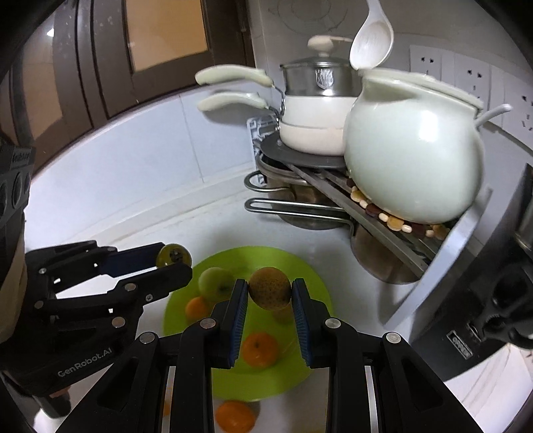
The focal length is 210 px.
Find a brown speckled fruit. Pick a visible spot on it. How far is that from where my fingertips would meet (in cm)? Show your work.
Where the fingertips would meet: at (271, 285), depth ≈ 12.9 cm
Brown speckled fruit: at (269, 291), depth ≈ 11.5 cm
Ahead = object depth - fingertip depth = 11.5 - 12.9 = -1.4 cm
Right of the fingertips ≈ -0.1 cm
Down from the fingertips ≈ 0.0 cm
Total distance = √(ahead² + right² + down²) = √((-1.4)² + (-0.1)² + 0.0²) = 1.4 cm
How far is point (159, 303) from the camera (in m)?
0.28
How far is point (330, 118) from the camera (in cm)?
23.5
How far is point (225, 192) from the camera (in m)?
0.46
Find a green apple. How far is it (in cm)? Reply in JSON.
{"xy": [215, 283], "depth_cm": 24.3}
